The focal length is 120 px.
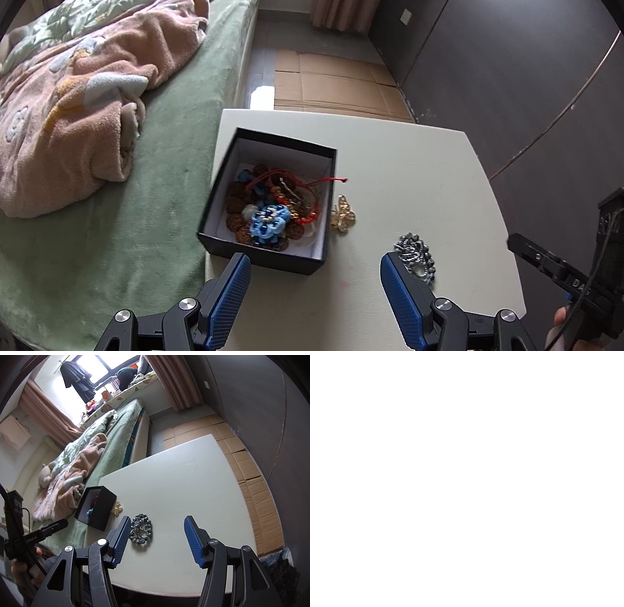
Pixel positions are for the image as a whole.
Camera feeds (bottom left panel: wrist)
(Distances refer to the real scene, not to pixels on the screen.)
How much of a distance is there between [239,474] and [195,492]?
23.14 inches

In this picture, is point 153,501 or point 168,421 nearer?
point 153,501

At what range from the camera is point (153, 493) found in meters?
0.282

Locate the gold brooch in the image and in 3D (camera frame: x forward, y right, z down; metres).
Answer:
(117, 508), at (0.310, -0.109, 0.054)

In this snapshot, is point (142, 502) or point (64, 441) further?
point (64, 441)

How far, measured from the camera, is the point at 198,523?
0.193 m

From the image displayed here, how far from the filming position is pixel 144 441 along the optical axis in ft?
3.374

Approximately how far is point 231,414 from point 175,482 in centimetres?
89.0

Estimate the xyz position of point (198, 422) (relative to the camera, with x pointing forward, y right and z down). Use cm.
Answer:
(108.6, 44.9, -71.1)

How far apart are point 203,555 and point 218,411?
1356 millimetres

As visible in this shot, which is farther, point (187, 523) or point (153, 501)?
point (153, 501)

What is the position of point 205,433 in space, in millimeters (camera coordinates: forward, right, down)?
(950, 440, -499)

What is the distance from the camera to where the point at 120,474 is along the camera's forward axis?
39.4 centimetres

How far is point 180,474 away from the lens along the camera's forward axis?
0.269 metres

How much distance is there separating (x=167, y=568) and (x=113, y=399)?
190.3 centimetres

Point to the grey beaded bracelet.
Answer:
(141, 531)

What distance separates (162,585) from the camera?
0.155 m

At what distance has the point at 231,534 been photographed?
152mm

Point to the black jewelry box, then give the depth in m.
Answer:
[97, 507], 0.279 m

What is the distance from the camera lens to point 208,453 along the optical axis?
0.846 ft
